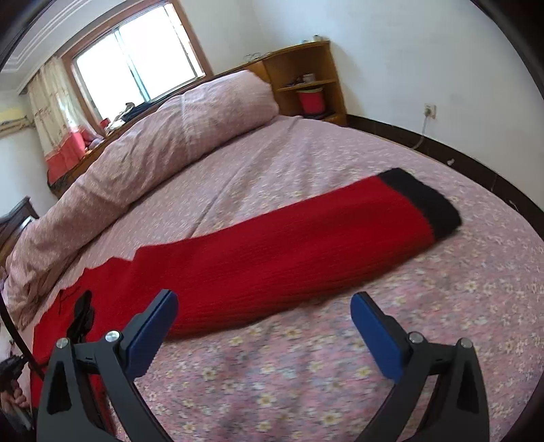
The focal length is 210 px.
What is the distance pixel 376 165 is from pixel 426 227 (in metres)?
0.129

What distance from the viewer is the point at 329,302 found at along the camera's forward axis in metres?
0.138

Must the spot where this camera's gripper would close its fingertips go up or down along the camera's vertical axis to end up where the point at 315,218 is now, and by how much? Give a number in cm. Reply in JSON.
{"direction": "up", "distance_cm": 5.0}

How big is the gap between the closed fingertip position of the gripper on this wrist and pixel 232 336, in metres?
0.052

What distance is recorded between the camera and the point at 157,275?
0.702ft

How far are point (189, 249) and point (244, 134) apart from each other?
397mm

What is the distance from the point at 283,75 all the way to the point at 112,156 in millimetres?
1703

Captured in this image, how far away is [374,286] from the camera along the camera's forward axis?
13.1 cm

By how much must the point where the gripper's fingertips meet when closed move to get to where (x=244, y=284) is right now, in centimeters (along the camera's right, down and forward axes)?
(-1.6, 0.5, 3.6)

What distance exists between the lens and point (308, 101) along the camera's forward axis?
147.6 centimetres

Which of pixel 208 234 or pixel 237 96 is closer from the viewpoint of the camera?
pixel 208 234

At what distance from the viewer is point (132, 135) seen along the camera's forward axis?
453 mm

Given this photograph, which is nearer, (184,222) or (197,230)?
(197,230)

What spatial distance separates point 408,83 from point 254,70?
135.0cm

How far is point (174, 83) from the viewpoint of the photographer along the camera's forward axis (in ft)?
6.062

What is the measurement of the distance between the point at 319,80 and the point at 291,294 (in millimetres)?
1878

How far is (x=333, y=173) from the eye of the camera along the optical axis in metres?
0.241

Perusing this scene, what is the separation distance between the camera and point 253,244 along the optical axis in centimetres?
19.5

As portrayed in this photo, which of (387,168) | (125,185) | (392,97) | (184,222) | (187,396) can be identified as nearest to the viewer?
(187,396)

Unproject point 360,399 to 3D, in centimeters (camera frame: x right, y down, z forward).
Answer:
(5.7, 9.7, 8.2)

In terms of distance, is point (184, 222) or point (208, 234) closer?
point (208, 234)

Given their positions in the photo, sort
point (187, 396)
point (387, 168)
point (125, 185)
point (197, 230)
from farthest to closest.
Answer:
point (125, 185), point (197, 230), point (387, 168), point (187, 396)

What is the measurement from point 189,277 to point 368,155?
27.1 cm

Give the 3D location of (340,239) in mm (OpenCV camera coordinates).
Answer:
(62, 5, 160)

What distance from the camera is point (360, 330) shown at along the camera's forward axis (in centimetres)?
8.9

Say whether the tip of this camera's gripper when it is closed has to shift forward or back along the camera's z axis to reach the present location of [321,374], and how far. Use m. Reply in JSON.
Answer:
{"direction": "back", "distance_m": 0.025}

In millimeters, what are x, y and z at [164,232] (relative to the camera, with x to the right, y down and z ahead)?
(-156, -1, 307)
